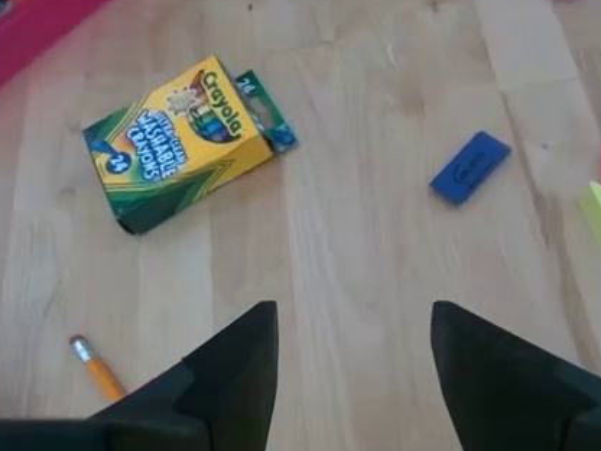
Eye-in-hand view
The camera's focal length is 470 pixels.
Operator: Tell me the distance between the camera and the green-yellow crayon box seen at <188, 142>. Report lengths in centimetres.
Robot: The distance between the lens and the green-yellow crayon box seen at <188, 142> is 27.3cm.
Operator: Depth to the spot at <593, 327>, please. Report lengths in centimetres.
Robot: Relative to the camera, the spot at <593, 327> sits at a depth of 22.0cm.
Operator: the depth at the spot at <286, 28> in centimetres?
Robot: Judging by eye, the spot at <286, 28> is 32.5cm from the camera.
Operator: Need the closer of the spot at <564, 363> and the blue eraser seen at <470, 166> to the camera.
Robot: For the spot at <564, 363> versus the blue eraser seen at <470, 166>, closer to the camera is the spot at <564, 363>.
